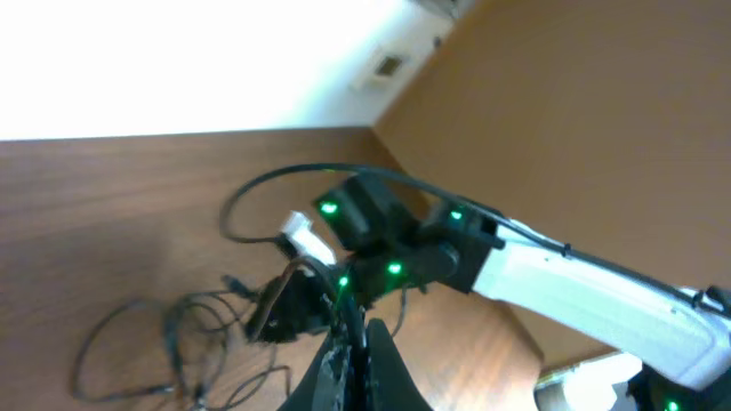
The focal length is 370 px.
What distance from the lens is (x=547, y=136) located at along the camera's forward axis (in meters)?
0.85

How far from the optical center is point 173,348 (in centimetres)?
44.6

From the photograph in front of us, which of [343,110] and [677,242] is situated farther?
[343,110]

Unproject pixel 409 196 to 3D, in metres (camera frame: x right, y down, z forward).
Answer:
(0.117, -0.025, 1.011)

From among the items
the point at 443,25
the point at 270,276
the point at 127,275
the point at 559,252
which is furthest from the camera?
the point at 443,25

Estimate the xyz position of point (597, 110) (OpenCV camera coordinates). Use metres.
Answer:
(0.493, -0.204, 0.783)

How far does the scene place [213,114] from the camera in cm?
67.0

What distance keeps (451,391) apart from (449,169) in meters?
0.55

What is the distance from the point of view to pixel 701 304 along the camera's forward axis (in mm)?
287

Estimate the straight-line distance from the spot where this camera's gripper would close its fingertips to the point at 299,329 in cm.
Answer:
29.5

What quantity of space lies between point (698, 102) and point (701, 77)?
0.146 feet

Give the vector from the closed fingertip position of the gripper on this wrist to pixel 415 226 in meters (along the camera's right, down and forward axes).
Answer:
(0.049, -0.014, 0.269)

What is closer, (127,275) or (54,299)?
(54,299)

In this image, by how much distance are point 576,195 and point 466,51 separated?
1.434 ft

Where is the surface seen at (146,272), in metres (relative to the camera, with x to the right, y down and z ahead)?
(-0.287, 0.087, 0.482)

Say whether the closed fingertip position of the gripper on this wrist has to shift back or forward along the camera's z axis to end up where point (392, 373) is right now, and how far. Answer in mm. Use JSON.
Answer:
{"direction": "back", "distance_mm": 30}

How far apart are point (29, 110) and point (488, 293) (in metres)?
0.58

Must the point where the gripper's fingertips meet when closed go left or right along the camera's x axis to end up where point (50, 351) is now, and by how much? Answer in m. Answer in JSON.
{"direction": "left", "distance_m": 0.323}

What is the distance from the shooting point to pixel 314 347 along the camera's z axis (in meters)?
0.56

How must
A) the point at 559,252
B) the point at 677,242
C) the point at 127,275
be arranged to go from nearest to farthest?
the point at 559,252, the point at 127,275, the point at 677,242

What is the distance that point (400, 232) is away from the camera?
0.35 m

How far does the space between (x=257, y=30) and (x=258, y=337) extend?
0.45 m

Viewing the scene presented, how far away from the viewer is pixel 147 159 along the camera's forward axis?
58.5 cm

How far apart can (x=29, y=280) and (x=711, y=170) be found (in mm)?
1071

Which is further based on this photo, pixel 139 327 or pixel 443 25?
pixel 443 25

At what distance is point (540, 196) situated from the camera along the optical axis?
88.5 cm

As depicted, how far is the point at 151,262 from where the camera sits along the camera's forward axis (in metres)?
0.49
